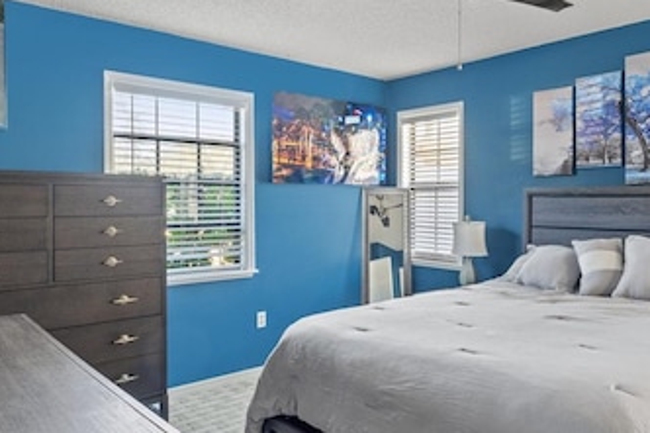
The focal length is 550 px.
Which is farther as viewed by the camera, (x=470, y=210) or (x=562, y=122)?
(x=470, y=210)

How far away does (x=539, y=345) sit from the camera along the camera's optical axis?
2033mm

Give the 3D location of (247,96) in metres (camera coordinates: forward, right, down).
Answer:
(4.58, -0.58, -0.96)

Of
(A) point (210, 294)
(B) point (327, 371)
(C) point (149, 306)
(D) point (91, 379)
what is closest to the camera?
(D) point (91, 379)

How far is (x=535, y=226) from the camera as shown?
13.2ft

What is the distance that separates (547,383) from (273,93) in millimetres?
3615

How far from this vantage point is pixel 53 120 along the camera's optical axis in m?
3.77

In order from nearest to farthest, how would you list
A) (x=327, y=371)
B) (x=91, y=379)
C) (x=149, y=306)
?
1. (x=91, y=379)
2. (x=327, y=371)
3. (x=149, y=306)

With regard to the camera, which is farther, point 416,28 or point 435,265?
point 435,265

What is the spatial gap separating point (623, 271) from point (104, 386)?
2916 millimetres

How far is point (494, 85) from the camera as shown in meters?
4.47

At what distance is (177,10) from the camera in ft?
12.0

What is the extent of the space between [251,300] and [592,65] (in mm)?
3185

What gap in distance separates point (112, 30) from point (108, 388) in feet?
10.8

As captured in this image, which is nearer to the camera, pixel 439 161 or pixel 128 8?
pixel 128 8

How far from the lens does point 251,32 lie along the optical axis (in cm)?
404

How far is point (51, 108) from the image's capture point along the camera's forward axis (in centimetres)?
376

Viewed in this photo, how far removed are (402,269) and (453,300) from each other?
2.17 meters

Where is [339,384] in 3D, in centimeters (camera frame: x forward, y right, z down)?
(216, 7, 66)

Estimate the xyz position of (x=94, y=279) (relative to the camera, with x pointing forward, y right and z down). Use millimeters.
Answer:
(3341, -1273, 360)

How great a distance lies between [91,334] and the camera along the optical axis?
332cm

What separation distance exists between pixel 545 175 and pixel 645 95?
3.02ft

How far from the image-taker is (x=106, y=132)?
13.0 ft
